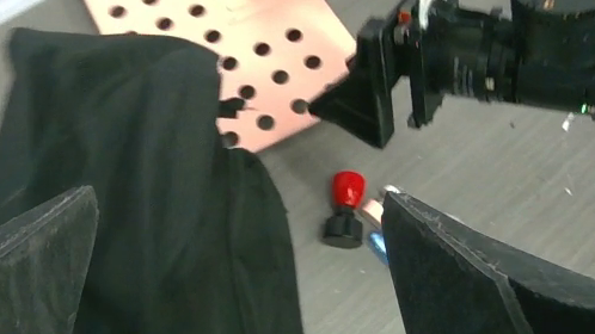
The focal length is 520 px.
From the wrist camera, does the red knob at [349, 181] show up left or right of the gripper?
Right.
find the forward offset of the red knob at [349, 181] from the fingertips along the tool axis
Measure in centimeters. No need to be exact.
Roughly 23 centimeters.
